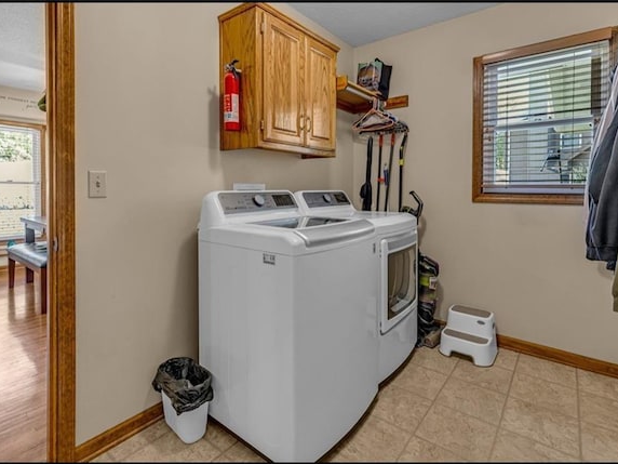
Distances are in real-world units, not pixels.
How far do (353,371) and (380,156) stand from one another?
75.5 inches

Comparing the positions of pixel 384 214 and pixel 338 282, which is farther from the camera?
pixel 384 214

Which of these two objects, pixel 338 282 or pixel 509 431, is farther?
pixel 338 282

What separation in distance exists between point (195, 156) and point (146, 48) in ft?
1.66

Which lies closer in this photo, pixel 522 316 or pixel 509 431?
pixel 509 431

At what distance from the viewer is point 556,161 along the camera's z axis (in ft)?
7.24

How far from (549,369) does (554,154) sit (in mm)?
1339

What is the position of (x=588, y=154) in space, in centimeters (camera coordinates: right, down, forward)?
(166, -46, 210)

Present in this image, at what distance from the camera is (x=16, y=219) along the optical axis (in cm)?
446

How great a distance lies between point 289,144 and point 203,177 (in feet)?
1.64

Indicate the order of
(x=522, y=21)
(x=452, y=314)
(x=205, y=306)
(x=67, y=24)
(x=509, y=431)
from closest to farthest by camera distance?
(x=509, y=431) < (x=67, y=24) < (x=205, y=306) < (x=522, y=21) < (x=452, y=314)

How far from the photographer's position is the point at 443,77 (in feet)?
8.36

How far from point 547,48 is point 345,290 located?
6.60 feet

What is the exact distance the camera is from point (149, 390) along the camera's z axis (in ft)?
5.34

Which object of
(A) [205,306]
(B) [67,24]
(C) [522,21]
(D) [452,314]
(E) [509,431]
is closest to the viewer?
(E) [509,431]

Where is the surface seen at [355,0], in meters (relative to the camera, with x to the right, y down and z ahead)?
(0.17, -0.83, 1.26)

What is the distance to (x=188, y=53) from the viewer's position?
1.70m

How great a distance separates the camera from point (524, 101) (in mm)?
2297

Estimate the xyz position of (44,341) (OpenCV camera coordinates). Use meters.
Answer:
(-1.93, 0.80, 2.53)

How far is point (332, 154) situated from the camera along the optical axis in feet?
7.74

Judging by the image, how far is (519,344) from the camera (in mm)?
2393

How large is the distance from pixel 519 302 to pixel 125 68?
2659 mm

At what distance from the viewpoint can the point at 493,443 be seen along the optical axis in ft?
2.80
